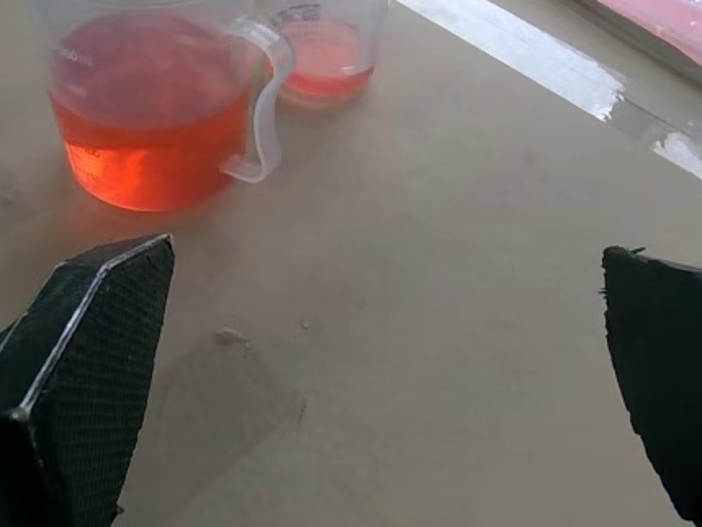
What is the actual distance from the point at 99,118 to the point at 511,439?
0.188m

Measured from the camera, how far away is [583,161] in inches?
13.08

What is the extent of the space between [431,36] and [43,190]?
0.247 metres

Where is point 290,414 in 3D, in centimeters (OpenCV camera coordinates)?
(-2.1, 5.2, 22.4)

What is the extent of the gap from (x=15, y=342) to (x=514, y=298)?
0.743 feet

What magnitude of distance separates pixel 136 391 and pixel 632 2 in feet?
1.456

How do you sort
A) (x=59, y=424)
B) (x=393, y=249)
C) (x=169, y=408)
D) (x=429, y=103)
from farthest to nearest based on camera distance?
(x=429, y=103) → (x=393, y=249) → (x=169, y=408) → (x=59, y=424)

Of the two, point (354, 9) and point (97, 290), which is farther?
point (354, 9)

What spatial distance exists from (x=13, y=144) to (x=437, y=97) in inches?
8.55

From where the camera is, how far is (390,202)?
11.66 inches

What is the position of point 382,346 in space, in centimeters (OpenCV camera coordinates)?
(1.2, 3.1, 24.6)

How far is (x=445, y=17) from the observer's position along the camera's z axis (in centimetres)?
41.3

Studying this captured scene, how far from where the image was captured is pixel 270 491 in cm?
20.7

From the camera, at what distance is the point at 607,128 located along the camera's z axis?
13.95 inches

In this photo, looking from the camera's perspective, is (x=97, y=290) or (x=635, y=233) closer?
(x=97, y=290)

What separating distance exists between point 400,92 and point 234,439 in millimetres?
216

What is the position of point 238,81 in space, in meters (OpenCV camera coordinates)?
(-0.045, -0.072, 0.251)

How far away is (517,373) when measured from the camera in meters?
0.244

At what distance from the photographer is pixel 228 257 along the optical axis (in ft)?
0.863

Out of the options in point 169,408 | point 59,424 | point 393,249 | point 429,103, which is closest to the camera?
point 59,424

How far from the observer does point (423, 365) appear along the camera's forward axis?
0.243 m

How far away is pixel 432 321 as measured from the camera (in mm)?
256

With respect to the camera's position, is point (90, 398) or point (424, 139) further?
point (424, 139)
